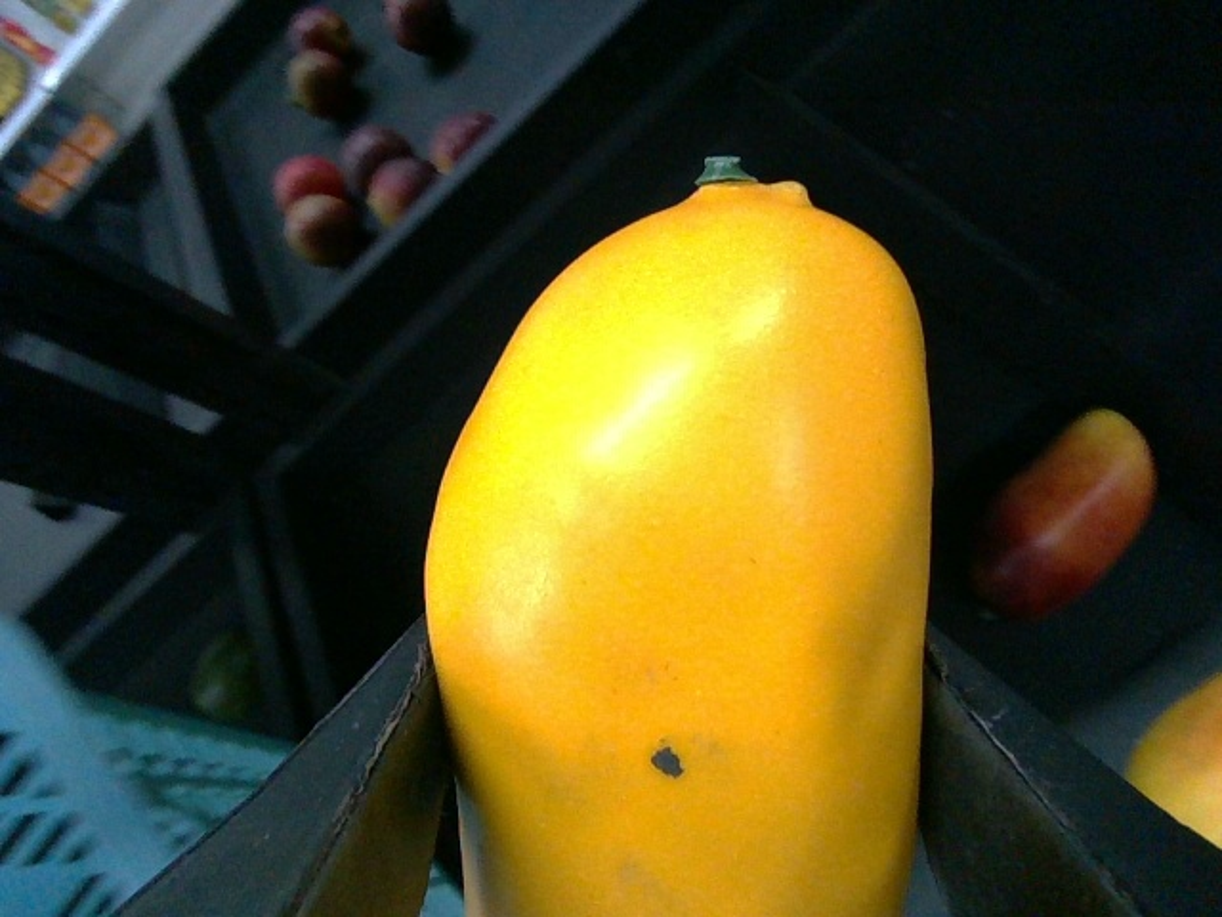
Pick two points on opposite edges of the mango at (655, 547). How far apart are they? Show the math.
True size ≈ 5.4 cm
Opposite edges: (428, 547), (928, 547)
Apparent size = 928 - 428 = 500 px
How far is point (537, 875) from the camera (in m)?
0.08
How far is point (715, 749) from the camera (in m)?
0.07
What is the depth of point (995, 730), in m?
0.07
